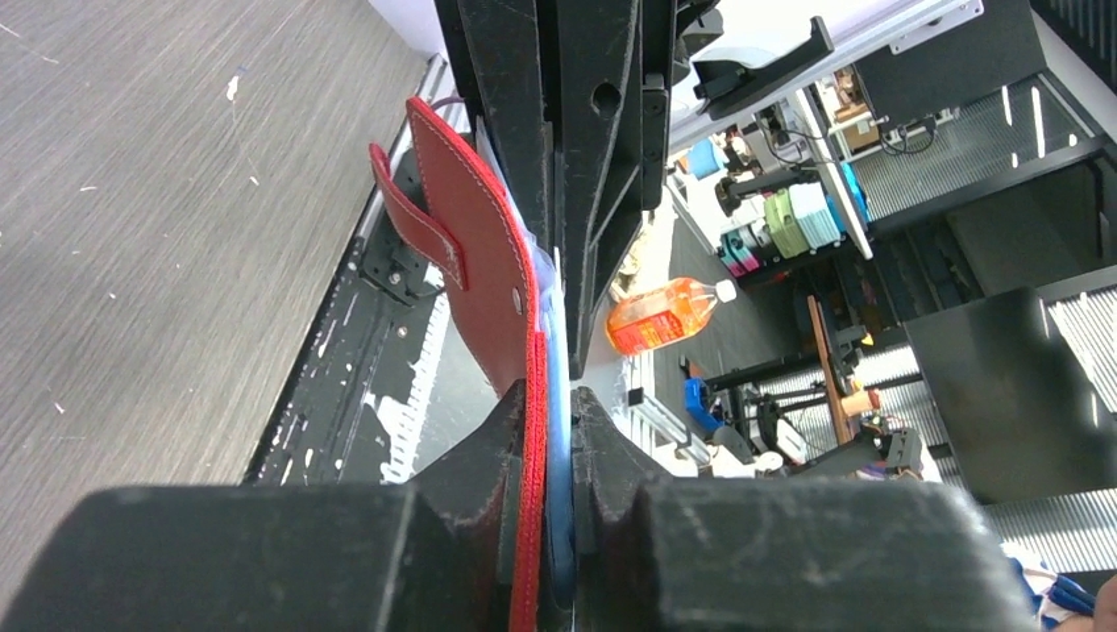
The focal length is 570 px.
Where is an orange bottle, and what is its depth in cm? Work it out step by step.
Position in the image: (657, 316)
Edge pixels: (609, 336), (734, 287)
Apparent span = √((734 − 609)² + (336 − 287)²) = 134 px
Real span ≈ 20.5 cm
Depth = focal length × real span / apparent span = 570 × 20.5 / 134 = 87.2 cm
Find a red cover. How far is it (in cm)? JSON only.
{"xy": [466, 236], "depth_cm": 15.7}
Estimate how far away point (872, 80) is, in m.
0.87
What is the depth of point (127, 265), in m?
0.38
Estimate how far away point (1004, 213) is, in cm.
435.3
